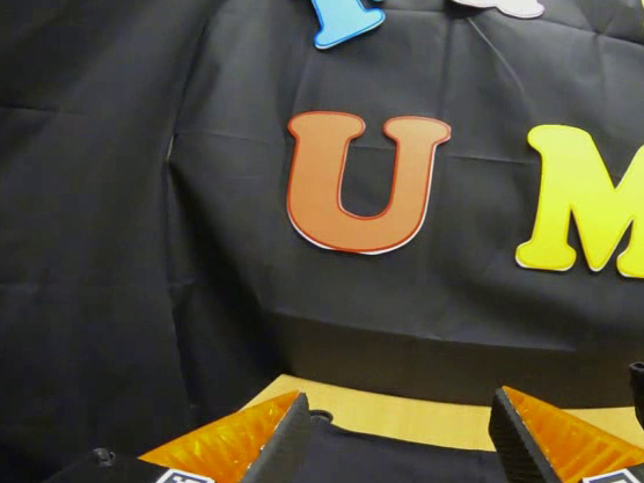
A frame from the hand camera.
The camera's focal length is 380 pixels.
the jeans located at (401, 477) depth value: 15.3 inches.
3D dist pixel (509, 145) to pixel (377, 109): 10.3 inches.
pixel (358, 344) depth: 26.9 inches.
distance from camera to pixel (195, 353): 32.0 inches.
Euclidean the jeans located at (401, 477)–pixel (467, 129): 25.8 inches.
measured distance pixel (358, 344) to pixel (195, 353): 15.9 inches.
